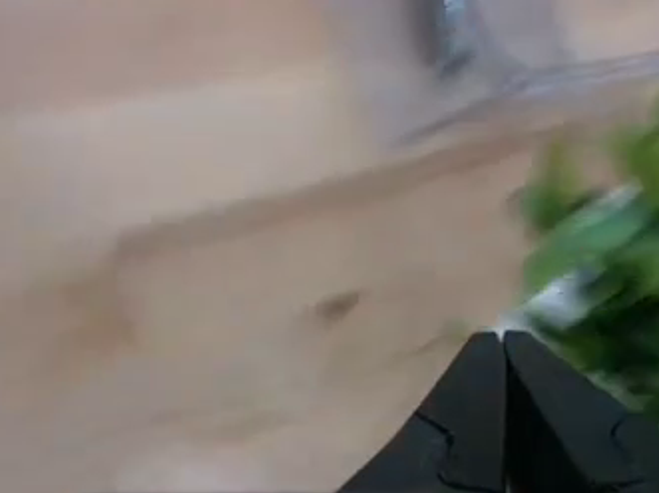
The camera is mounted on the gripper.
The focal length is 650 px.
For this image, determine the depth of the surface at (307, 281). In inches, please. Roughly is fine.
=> Approximately 10 in.
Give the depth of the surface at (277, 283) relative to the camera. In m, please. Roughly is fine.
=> The depth is 0.24 m.
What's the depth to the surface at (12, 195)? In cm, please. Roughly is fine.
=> The surface at (12, 195) sits about 22 cm away.
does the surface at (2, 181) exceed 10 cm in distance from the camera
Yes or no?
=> Yes
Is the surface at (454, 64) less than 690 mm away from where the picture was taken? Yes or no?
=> Yes
